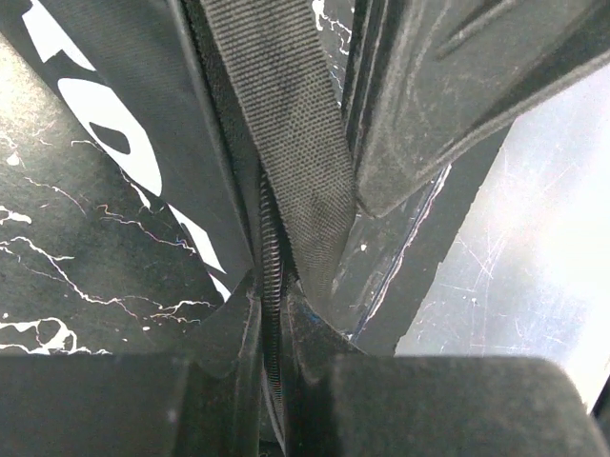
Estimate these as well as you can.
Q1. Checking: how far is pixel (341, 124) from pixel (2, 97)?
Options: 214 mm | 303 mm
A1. 214 mm

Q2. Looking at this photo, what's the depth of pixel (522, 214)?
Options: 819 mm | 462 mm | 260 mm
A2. 462 mm

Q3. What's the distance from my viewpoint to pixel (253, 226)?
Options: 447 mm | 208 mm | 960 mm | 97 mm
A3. 97 mm

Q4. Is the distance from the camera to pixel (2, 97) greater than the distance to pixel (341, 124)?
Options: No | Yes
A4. Yes

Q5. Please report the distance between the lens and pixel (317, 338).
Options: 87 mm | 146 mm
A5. 87 mm

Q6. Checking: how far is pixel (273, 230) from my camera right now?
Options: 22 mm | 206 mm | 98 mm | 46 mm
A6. 98 mm

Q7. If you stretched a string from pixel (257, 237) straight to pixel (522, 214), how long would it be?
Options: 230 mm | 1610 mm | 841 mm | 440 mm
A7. 440 mm

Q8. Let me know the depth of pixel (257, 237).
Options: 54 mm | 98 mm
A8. 98 mm

